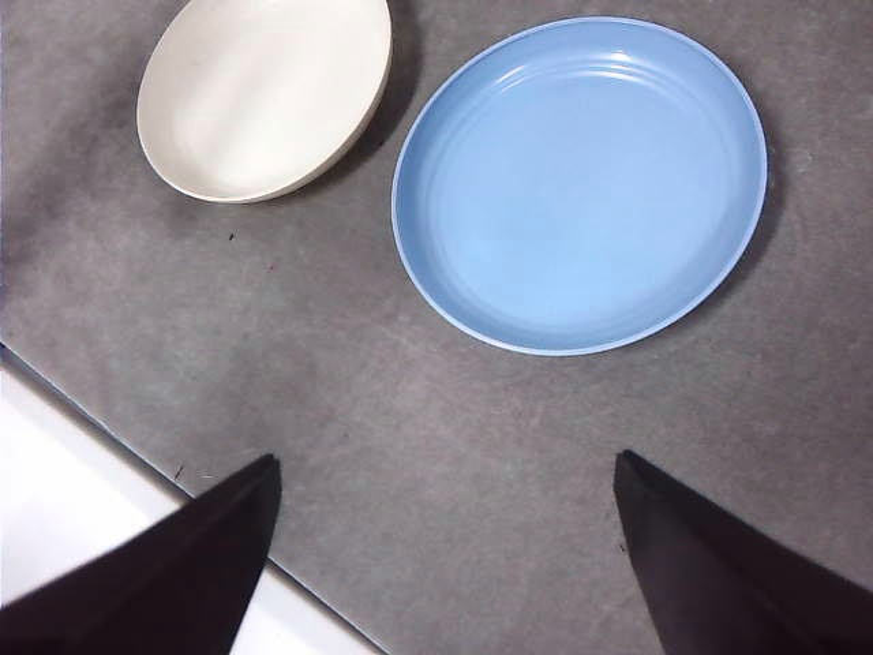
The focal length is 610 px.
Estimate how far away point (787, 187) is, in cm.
32.2
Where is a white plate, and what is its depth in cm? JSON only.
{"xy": [259, 89], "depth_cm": 44.2}
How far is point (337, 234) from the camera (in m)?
0.398
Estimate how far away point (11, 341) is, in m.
0.458
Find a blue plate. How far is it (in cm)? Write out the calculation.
Position in the image: (580, 176)
Opposite edges: (393, 186), (764, 186)
Size in pixels = 764 - 393 = 371 px
Actual size ≈ 19.6 cm
Distance from the camera = focal length × actual size / size in pixels = 610 × 19.6 / 371 = 32.2 cm
